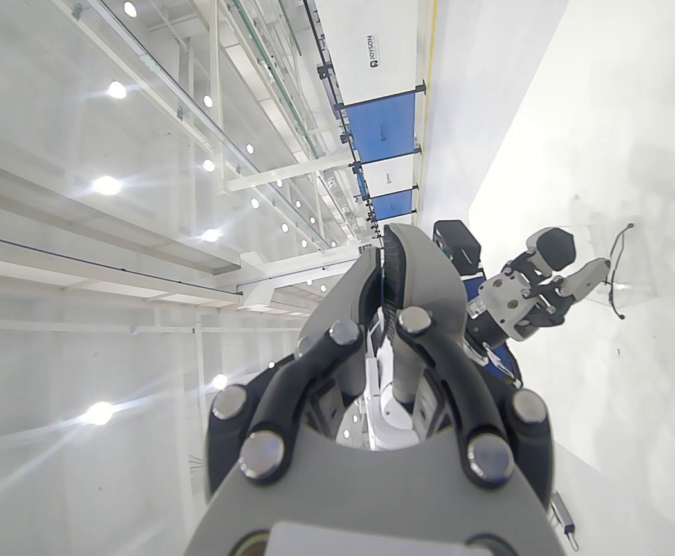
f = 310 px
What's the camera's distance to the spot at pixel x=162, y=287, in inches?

171.4 inches

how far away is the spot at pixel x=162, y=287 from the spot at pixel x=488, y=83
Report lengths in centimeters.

441.3 centimeters

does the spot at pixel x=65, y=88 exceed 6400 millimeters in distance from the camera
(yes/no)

No

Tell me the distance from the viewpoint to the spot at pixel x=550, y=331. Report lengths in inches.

20.6 inches

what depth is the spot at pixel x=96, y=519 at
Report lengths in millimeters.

3531 millimeters

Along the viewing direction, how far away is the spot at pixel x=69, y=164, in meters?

3.846 meters

